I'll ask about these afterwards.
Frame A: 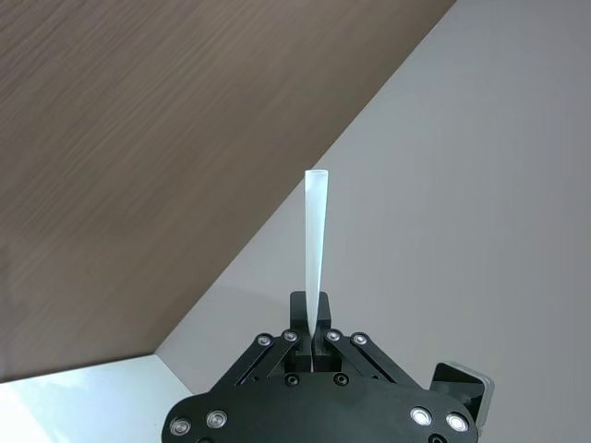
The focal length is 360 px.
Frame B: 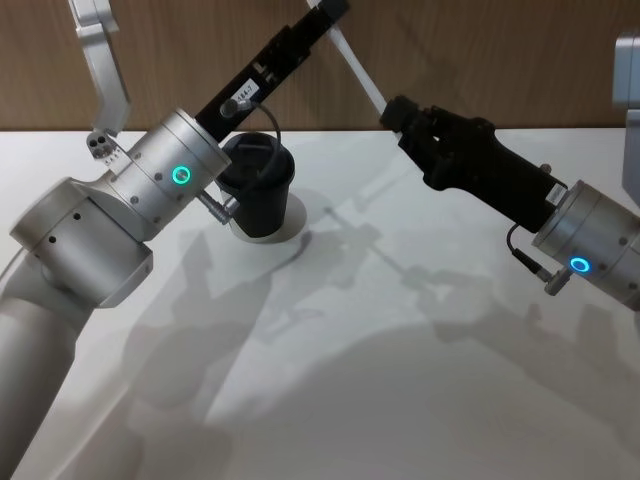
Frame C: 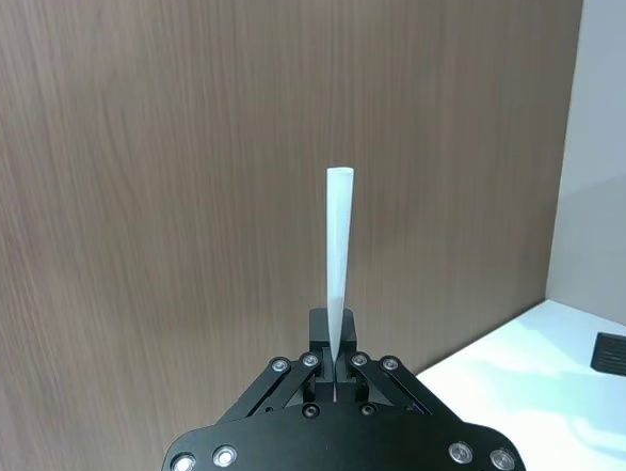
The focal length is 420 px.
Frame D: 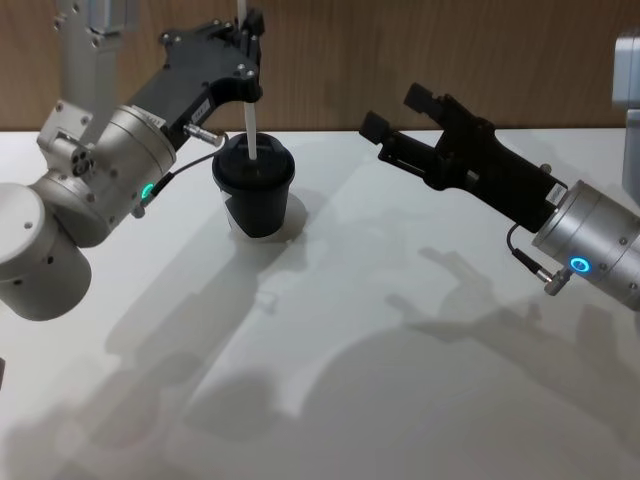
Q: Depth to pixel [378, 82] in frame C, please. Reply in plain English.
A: Pixel [378, 82] in frame C is at a depth of 409 millimetres.
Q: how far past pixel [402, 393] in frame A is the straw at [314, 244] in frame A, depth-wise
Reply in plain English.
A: The distance from the camera to the straw at [314, 244] in frame A exceeds that to pixel [402, 393] in frame A by 39 millimetres.
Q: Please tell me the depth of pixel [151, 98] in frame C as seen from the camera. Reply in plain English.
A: The range from the camera to pixel [151, 98] in frame C is 296 millimetres.
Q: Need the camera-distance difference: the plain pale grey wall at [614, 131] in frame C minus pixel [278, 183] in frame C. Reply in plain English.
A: Along the viewing axis, the plain pale grey wall at [614, 131] in frame C lies beyond pixel [278, 183] in frame C by 224 millimetres.
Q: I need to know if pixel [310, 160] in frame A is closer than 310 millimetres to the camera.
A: No
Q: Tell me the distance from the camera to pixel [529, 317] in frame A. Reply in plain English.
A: The camera is separated from pixel [529, 317] in frame A by 598 millimetres.
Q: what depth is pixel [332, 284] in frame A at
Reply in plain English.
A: The z-distance from the camera to pixel [332, 284] in frame A is 700 millimetres.
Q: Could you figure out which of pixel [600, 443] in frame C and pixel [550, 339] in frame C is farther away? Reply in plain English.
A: Comparing how far pixel [600, 443] in frame C and pixel [550, 339] in frame C are from the camera, the farther is pixel [550, 339] in frame C.
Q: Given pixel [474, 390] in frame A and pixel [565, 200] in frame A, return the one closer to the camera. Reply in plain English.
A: Of the two, pixel [474, 390] in frame A and pixel [565, 200] in frame A, the one nearest the camera is pixel [474, 390] in frame A.
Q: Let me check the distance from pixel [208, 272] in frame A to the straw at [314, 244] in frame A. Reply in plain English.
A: The distance separating pixel [208, 272] in frame A and the straw at [314, 244] in frame A is roughly 582 millimetres.
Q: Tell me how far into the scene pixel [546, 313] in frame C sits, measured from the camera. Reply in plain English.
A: Along the camera's viewing axis, pixel [546, 313] in frame C is 711 millimetres out.
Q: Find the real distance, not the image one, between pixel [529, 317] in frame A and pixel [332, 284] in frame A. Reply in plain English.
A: The direct distance between pixel [529, 317] in frame A and pixel [332, 284] in frame A works out to 335 millimetres.
